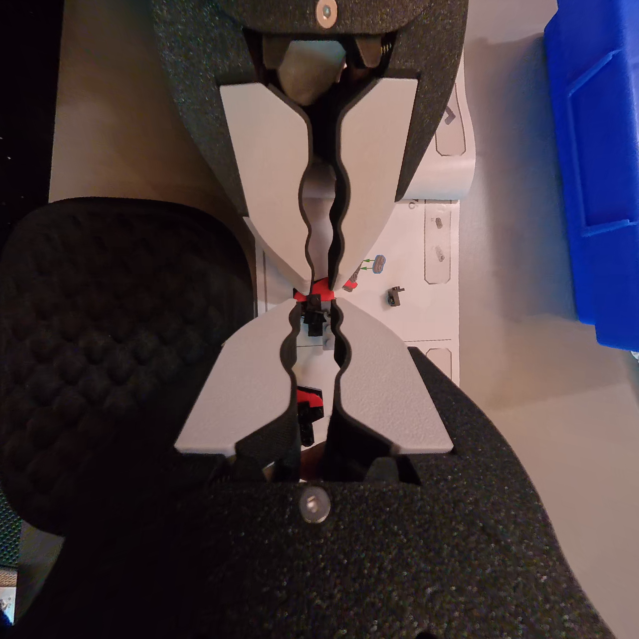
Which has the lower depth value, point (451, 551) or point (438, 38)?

point (451, 551)

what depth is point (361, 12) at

74 mm

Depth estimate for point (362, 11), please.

74 mm

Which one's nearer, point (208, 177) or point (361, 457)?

point (361, 457)

